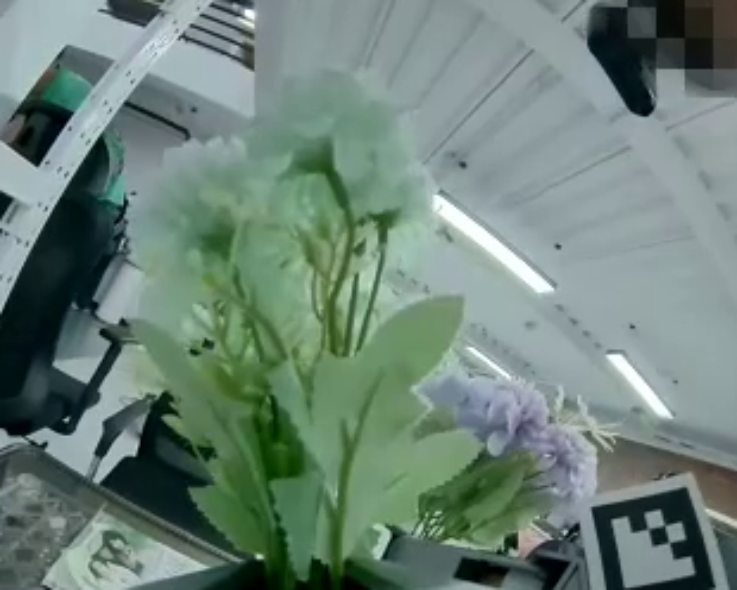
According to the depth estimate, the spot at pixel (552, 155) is 231.5 centimetres from the camera.
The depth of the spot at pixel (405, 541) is 20.5 centimetres.
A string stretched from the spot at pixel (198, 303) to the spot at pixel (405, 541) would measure 20.9 centimetres.
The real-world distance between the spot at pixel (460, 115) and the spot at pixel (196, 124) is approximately 283.6 centimetres.
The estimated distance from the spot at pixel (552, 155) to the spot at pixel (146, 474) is 277.0 centimetres.
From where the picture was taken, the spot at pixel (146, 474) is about 82.9 centimetres away.
